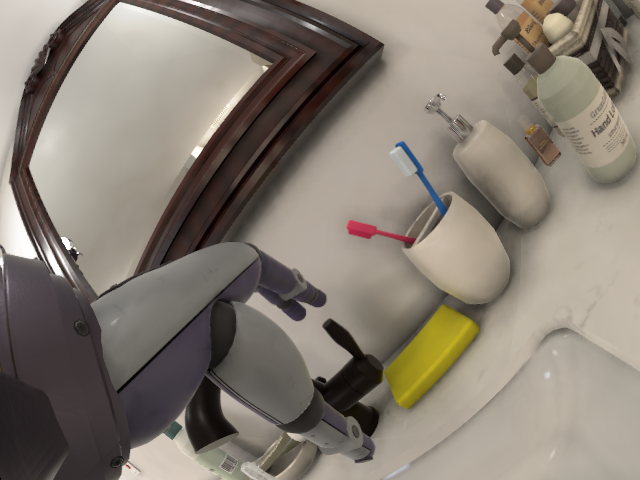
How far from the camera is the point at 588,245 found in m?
0.132

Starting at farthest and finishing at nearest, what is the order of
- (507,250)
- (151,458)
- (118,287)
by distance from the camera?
(151,458)
(507,250)
(118,287)

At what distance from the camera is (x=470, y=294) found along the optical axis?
21.9 centimetres

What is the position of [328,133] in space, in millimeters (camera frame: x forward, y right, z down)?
(304, 11, -134)

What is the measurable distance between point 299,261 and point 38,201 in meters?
0.670

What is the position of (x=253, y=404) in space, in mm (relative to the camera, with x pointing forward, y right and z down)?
(75, -23, 58)

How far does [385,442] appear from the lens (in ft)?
0.647

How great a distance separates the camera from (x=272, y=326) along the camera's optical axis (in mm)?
85

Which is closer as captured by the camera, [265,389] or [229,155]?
[265,389]

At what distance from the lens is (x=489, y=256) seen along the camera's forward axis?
0.200 m

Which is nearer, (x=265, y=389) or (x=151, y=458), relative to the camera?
(x=265, y=389)

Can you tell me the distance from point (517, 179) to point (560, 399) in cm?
22.1

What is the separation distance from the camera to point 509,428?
14.7cm

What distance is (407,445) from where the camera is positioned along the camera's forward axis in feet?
0.565

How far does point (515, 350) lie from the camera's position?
0.501 feet

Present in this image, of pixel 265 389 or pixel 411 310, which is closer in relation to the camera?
pixel 265 389

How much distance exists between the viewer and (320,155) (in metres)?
0.308

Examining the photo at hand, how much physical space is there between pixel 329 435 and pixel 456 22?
517mm

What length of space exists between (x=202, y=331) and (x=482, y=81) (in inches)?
17.02

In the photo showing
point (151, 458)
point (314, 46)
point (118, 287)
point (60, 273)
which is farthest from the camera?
point (151, 458)

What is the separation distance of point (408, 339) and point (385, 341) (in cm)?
3.2

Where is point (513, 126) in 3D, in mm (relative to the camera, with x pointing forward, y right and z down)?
(278, 287, -168)

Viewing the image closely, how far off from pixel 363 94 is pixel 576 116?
0.826 feet
